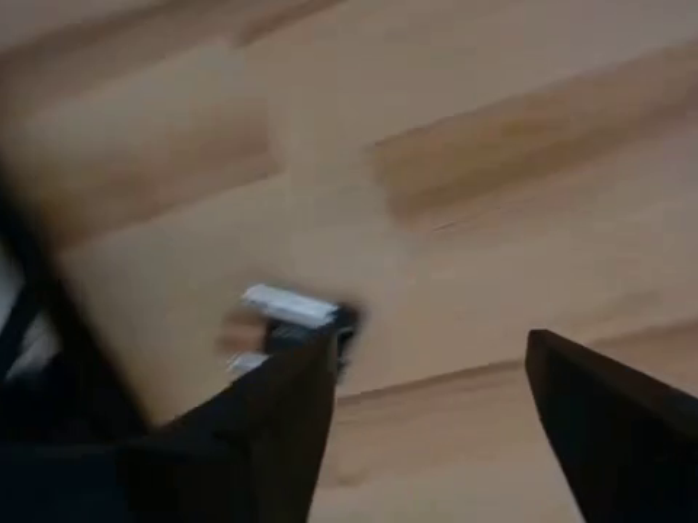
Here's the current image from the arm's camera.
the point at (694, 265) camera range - 15 centimetres.
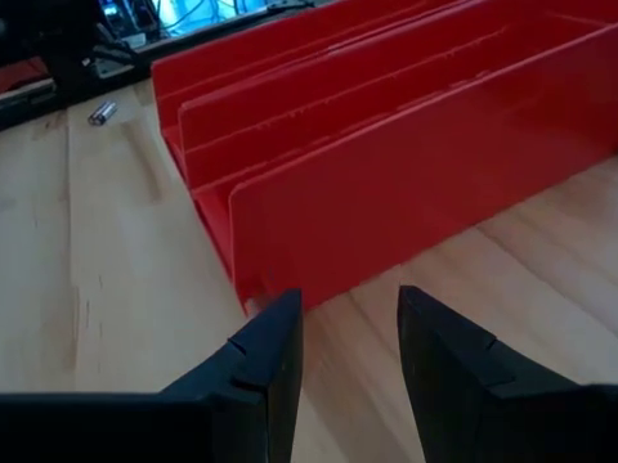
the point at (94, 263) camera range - 31 centimetres.
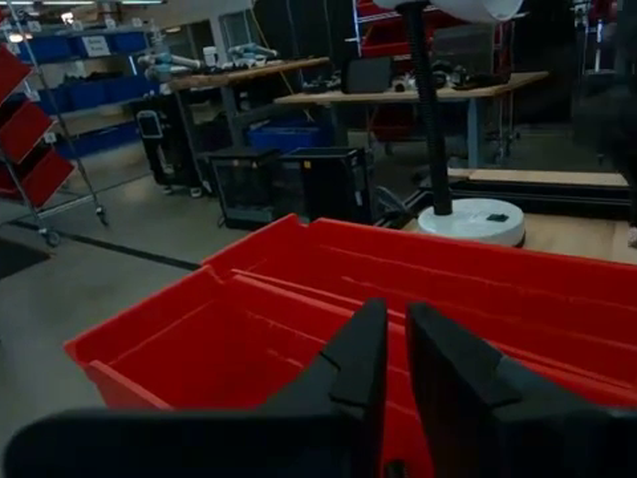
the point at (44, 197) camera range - 373 centimetres.
